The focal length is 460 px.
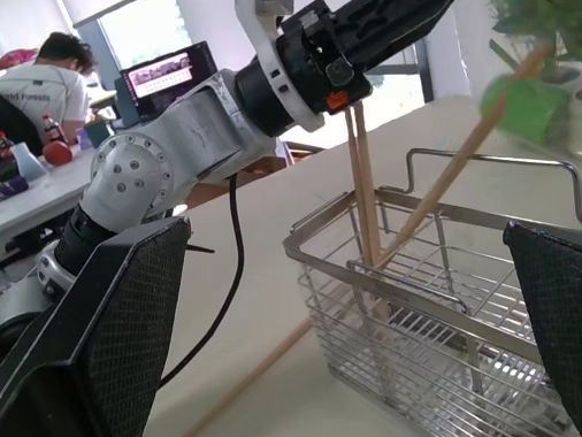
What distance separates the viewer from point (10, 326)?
296 mm

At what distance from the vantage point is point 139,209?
277 mm

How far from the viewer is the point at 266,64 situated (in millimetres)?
256

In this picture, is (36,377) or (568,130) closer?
(36,377)

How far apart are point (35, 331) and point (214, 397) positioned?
0.355 meters

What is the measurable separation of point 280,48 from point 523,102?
1.441 feet

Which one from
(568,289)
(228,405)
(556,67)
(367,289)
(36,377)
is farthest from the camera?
(556,67)

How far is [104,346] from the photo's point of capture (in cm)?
6.2

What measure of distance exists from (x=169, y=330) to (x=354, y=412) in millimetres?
285

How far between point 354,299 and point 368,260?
0.194 ft

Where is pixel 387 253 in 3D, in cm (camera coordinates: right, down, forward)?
(6.2, 2.2, 29.5)

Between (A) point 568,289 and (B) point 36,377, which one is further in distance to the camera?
(A) point 568,289

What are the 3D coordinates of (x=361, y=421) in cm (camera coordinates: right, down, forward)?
(5.1, 14.5, 32.8)

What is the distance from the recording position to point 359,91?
0.843ft

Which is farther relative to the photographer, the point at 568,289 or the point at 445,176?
the point at 445,176

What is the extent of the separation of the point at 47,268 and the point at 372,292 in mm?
216

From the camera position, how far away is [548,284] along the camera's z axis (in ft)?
0.284

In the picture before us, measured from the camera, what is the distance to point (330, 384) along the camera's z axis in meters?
0.364

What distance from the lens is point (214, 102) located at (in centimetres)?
27.0

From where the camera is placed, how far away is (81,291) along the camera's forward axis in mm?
66

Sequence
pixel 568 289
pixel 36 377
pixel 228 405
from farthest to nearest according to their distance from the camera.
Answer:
pixel 228 405 > pixel 568 289 > pixel 36 377

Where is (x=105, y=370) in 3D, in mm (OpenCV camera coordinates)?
(-26, 21, 63)

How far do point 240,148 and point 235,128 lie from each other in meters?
0.013
